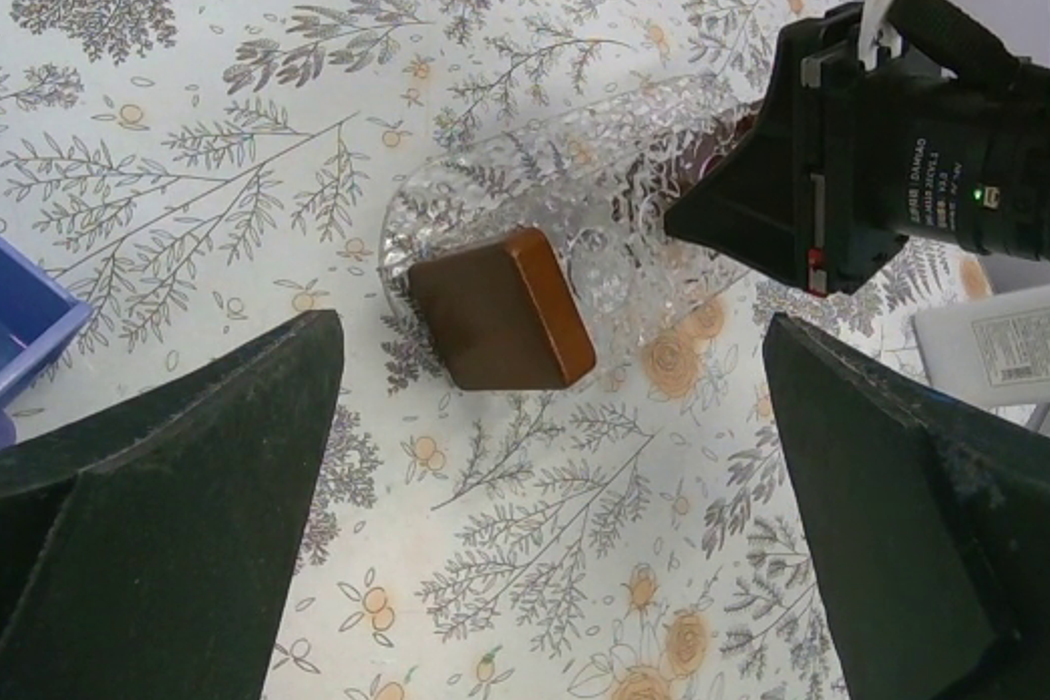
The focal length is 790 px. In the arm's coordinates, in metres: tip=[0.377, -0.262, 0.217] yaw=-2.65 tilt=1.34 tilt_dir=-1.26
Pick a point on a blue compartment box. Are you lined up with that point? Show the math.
Blue compartment box: pixel (7, 320)
Spot straight below the gripper: (249, 445)
Gap right in the picture ≈ -0.085 m
Gap up in the picture ≈ 0.031 m
Picture right, in the arm's axes = (cos(yaw), sin(yaw)) = (cos(-2.65), sin(-2.65)) = (-0.882, -0.472)
Picture up, in the arm's axes = (-sin(yaw), cos(yaw)) = (0.472, -0.882)
Move = gap right × picture right + gap up × picture up = -0.085 × (-0.882, -0.472) + 0.031 × (0.472, -0.882) = (0.090, 0.013) m
Target = tip + move = (0.377, -0.262) + (0.090, 0.013) = (0.467, -0.249) m
Distance to move = √(0.090² + 0.013²) = 0.091 m
Lined up (within 0.02 m)? 0.091 ≥ 0.02, so no
